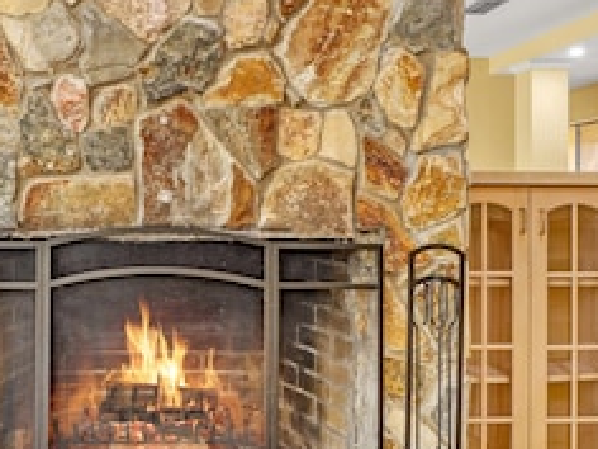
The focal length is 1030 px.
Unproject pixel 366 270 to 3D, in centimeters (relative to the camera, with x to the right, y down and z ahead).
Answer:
(17, 12, 285)

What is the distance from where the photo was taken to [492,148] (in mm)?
9369

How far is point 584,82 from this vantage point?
9.28 m

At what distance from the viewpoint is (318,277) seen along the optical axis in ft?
9.69

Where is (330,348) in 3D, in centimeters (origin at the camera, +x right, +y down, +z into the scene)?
(8, 36, 303)

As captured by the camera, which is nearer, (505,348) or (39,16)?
(39,16)

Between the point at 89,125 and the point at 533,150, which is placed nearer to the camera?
the point at 89,125

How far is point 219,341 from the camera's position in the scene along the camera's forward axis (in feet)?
9.89

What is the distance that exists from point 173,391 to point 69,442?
333 millimetres

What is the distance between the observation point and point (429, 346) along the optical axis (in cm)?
284

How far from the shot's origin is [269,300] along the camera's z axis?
2774 millimetres

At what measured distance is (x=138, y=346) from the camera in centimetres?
298

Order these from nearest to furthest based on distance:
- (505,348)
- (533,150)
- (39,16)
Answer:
(39,16) → (505,348) → (533,150)

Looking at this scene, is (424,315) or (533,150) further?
(533,150)

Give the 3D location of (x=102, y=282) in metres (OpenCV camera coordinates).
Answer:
(-0.56, 0.17, 2.90)

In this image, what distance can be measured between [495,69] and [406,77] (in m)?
6.13

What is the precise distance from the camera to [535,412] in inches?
142

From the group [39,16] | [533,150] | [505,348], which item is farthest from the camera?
[533,150]

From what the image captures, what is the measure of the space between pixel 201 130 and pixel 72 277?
52cm

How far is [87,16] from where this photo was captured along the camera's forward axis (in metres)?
2.68

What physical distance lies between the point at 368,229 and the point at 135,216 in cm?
62

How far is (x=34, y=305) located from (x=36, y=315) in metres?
0.13

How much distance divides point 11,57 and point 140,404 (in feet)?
3.49
